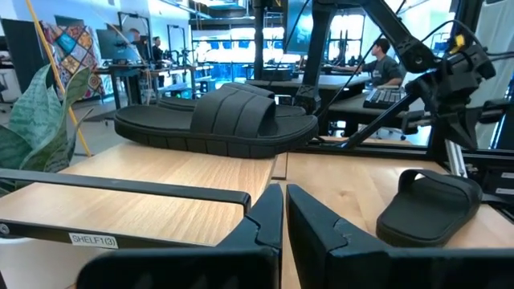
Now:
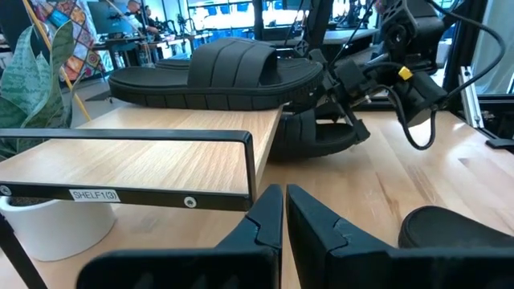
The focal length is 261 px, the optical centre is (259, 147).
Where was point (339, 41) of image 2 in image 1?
[334, 87]
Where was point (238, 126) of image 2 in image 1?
[236, 174]
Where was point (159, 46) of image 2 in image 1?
[161, 74]
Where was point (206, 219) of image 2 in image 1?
hidden
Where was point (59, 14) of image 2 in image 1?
[68, 38]
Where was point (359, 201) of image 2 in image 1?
hidden
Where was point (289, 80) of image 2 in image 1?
[286, 132]
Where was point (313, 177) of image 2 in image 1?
hidden
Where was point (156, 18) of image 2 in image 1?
[160, 49]
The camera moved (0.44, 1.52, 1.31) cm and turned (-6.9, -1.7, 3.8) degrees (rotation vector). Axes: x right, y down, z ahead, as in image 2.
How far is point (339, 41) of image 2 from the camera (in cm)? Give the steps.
In image 1: (334, 87)
Lens distortion: small
With the camera's turn undone = (334, 87) rotated by (6.9, 1.7, -3.8) degrees = (340, 47)
Shift in y = 47 - 41 = 6 px, too small to triangulate
Estimated depth ≈ 95.9 cm
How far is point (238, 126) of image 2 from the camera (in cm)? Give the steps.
In image 1: (236, 174)
Lens distortion: small
With the camera's turn undone = (236, 174) rotated by (6.9, 1.7, -3.8) degrees = (245, 144)
Shift in y = 144 - 126 = 18 px
Pixels from centre = 144 - 147 = -3 px
Depth = (focal length × move down - pixels from centre × move ahead) / shift = (261 × 1.52 - (-3) × 1.31) / 18 = (396.72 - (-3.93)) / 18 = 400.65 / 18 = 22.3 cm
